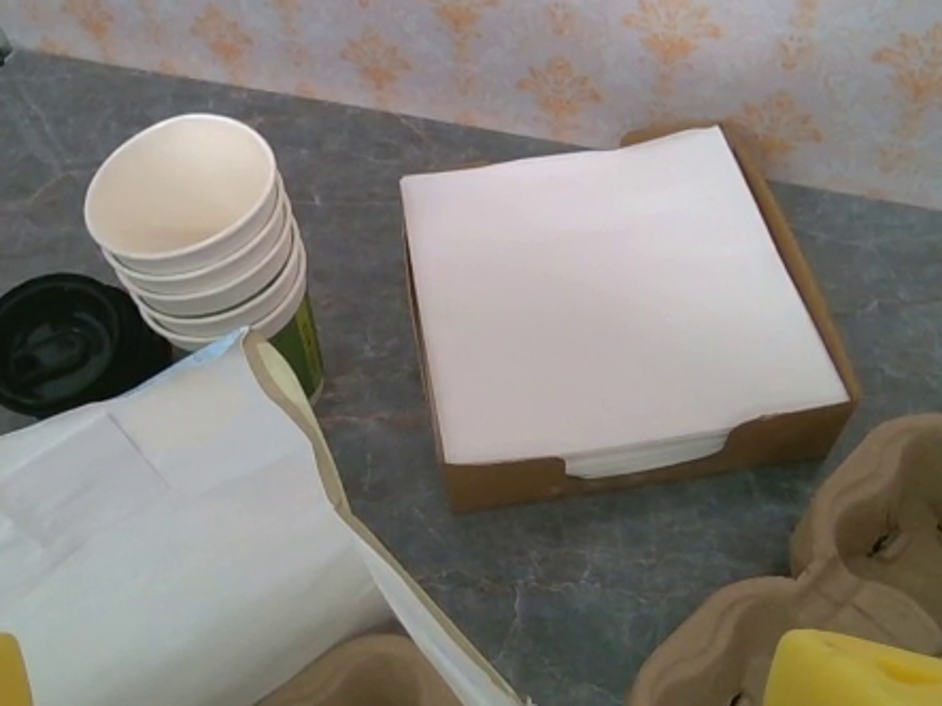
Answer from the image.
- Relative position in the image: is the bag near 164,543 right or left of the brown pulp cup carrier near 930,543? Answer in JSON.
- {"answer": "left"}
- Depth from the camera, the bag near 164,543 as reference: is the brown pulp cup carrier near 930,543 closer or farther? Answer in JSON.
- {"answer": "farther"}
